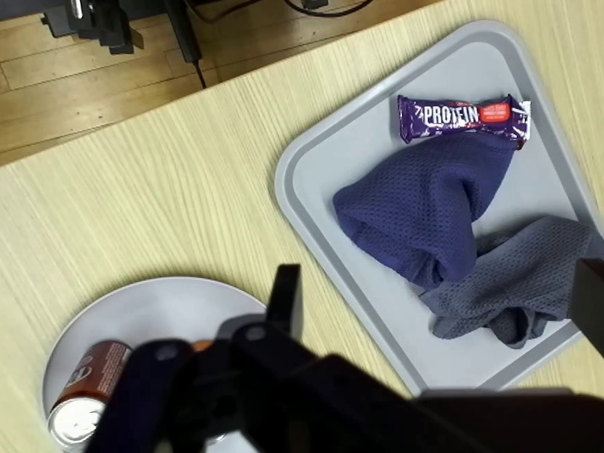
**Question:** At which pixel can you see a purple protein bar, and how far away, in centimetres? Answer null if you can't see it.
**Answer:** <458, 119>, 50.3 centimetres

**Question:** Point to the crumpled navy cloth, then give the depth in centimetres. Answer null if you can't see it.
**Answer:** <425, 198>, 48.9 centimetres

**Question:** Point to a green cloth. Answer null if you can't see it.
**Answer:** null

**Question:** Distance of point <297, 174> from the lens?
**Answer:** 52.2 centimetres

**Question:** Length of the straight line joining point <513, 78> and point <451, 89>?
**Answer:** 7.2 centimetres

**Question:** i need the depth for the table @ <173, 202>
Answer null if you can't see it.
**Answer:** 51.5 centimetres

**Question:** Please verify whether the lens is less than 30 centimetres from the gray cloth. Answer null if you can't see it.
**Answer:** no

